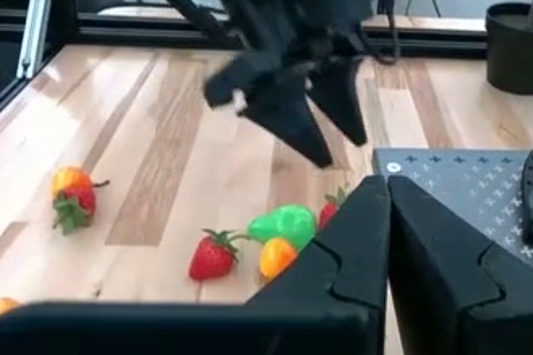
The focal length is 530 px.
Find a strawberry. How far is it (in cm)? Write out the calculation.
Location: (213, 261)
Edge pixels: (206, 279), (225, 231)
Size in the image = √((225 - 206)² + (279 - 231)²) = 52 px
Real size ≈ 3.9 cm
Distance from the camera = focal length · real size / size in the image = 530 · 3.9 / 52 = 39.8 cm
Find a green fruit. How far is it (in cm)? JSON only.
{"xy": [289, 224], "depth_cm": 45.0}
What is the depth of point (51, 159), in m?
0.535
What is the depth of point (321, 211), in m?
0.495
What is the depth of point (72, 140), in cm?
56.9
